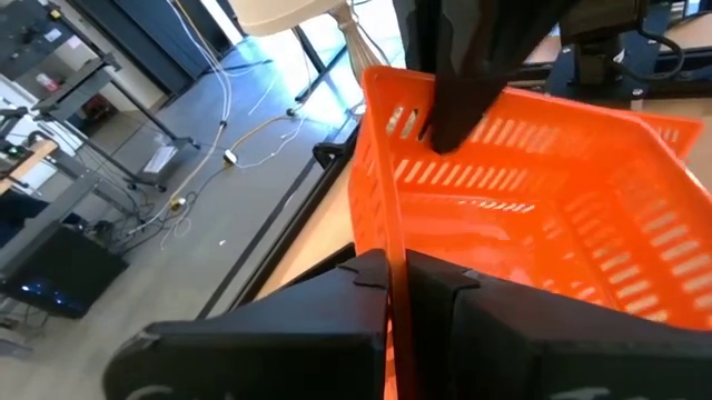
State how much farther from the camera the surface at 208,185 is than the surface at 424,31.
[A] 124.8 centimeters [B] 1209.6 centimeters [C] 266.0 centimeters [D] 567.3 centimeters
[C]

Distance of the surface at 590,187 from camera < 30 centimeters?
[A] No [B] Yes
[B]

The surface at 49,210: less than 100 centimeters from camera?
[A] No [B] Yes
[A]

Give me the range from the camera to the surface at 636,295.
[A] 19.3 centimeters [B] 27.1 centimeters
[A]

